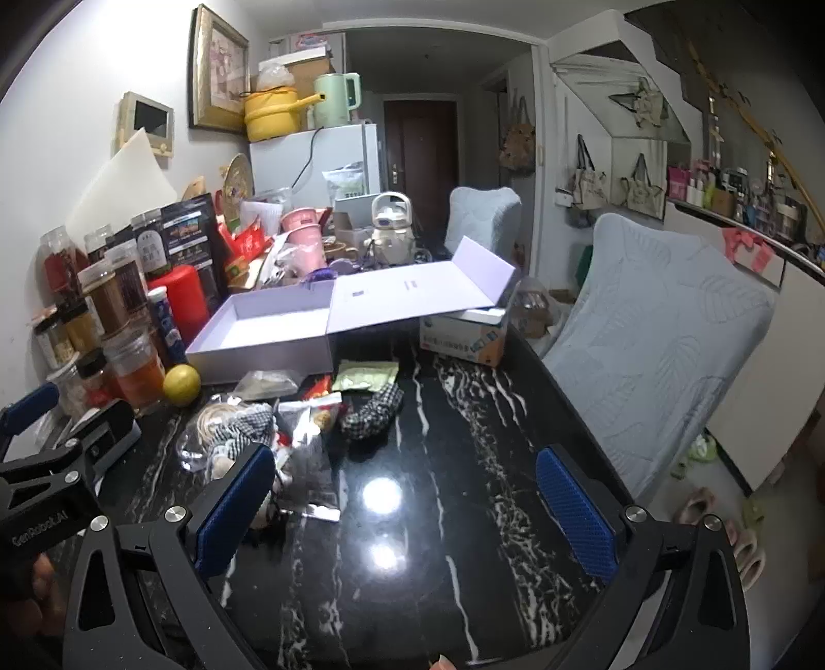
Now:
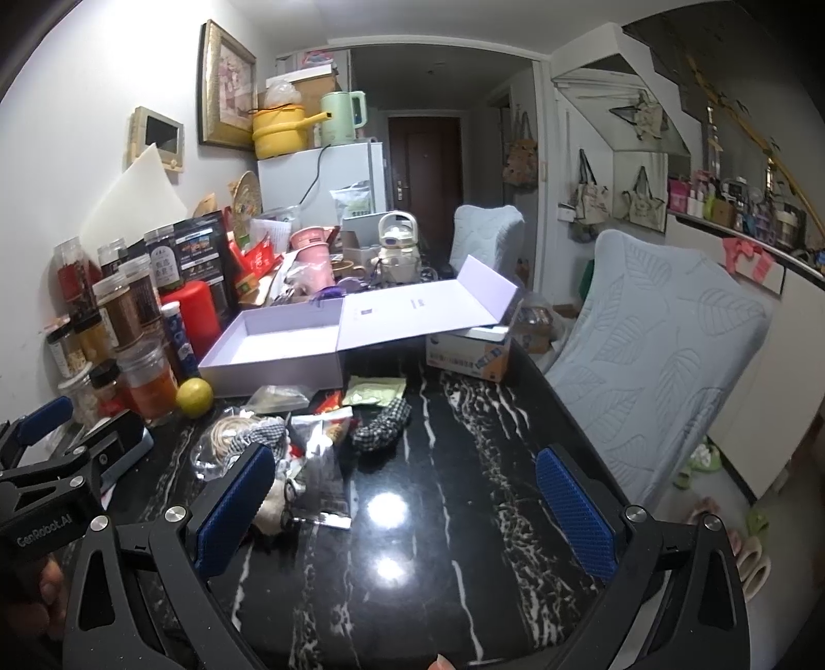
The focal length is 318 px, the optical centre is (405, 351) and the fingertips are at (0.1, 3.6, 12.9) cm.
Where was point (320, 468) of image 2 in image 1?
[307, 458]
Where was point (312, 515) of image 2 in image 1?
[299, 507]
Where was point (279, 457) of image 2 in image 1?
[265, 446]
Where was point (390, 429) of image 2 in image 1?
[381, 415]
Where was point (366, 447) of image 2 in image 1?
[356, 435]
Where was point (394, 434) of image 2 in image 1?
[385, 420]
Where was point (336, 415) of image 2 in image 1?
[325, 401]
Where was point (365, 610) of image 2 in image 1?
[355, 608]
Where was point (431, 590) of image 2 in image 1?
[424, 586]
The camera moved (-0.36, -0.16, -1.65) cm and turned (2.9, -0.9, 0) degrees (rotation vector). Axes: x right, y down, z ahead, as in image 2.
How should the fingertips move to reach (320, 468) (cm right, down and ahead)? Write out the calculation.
Same point in image 1: (307, 458)
Lens distortion: small
Corrected for the turn = (307, 458) rotated by (-2.9, 0.9, 0) degrees = (311, 476)
Parallax in x = 311 - 320 = -9 px, too small to triangulate
Depth by eye ≈ 26.6 cm
Right of the camera ≈ -7.7 cm
Down from the camera ≈ 10.6 cm
From the fingertips = (right, down, depth) - fingertips = (-7.7, 10.6, 26.6) - (0.1, 3.6, 12.9) = (-7.8, 7.0, 13.7) cm
If I closed now, would that point be between the fingertips? no
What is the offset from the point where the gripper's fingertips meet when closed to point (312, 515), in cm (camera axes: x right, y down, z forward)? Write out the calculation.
Same point in image 1: (299, 507)
Lens distortion: too large to triangulate
Depth by eye ≈ 25.8 cm
Right of the camera ≈ -8.7 cm
Down from the camera ≈ 15.2 cm
From the fingertips = (right, down, depth) - fingertips = (-8.7, 15.2, 25.8) - (0.1, 3.6, 12.9) = (-8.8, 11.6, 12.9) cm
If I closed now, would that point be between the fingertips? no
